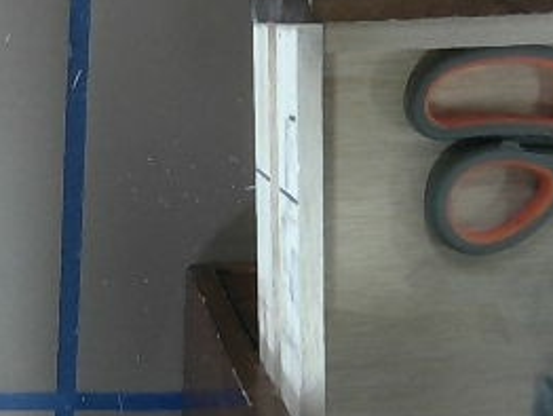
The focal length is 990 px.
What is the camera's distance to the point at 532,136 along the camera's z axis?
377mm

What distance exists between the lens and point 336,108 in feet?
1.186

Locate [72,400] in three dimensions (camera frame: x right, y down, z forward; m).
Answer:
(-0.103, 0.097, 0.496)

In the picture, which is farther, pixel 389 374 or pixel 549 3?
pixel 389 374

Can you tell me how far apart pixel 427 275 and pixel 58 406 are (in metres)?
0.215

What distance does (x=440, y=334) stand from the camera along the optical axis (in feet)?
1.274

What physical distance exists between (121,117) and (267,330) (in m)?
0.148

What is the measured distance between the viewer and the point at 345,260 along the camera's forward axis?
0.374m

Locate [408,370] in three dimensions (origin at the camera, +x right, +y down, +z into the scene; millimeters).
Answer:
(49, 62, 388)

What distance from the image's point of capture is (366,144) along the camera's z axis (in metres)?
0.367

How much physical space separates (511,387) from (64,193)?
0.218 m

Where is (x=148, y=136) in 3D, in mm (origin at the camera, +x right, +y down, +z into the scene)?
(-61, -35, 471)

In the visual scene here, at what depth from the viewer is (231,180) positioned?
1.596 ft

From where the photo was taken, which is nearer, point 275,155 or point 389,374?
point 275,155

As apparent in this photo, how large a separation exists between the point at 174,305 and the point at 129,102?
0.105 meters

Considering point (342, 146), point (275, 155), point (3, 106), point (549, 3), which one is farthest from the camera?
point (3, 106)

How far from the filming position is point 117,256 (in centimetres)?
48.3

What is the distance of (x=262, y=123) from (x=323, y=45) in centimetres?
5.6

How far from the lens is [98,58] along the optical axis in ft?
1.496

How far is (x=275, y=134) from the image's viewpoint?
1.097ft

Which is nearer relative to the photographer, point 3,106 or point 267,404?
point 267,404

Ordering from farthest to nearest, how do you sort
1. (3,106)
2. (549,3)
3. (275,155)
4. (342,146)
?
1. (3,106)
2. (342,146)
3. (275,155)
4. (549,3)

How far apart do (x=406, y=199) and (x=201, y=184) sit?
0.138 metres
